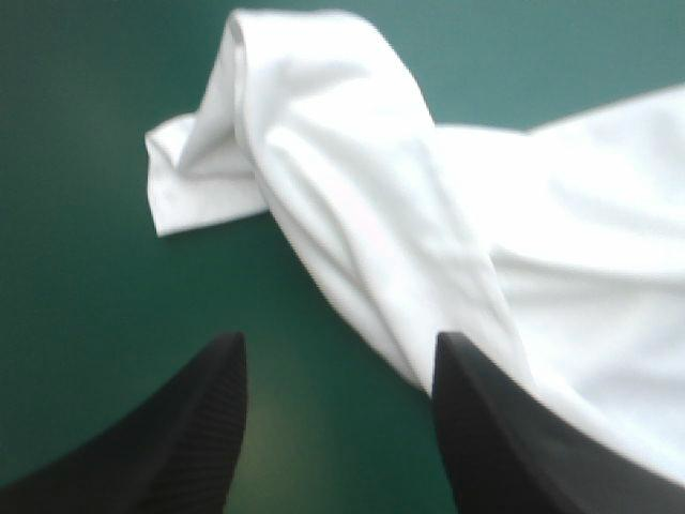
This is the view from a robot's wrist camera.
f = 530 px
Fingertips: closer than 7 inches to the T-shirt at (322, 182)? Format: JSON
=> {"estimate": true}
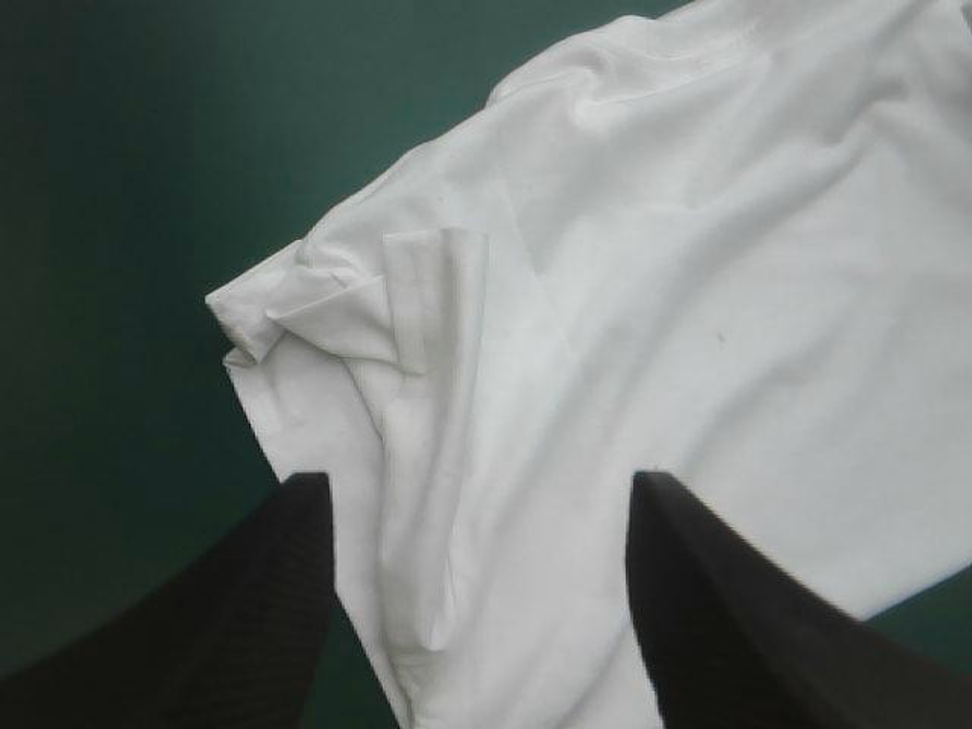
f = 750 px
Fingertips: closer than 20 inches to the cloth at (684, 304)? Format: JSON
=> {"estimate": true}
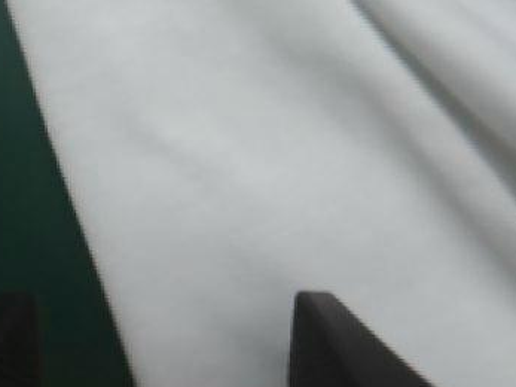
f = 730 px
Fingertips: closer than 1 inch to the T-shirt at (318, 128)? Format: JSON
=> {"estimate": false}
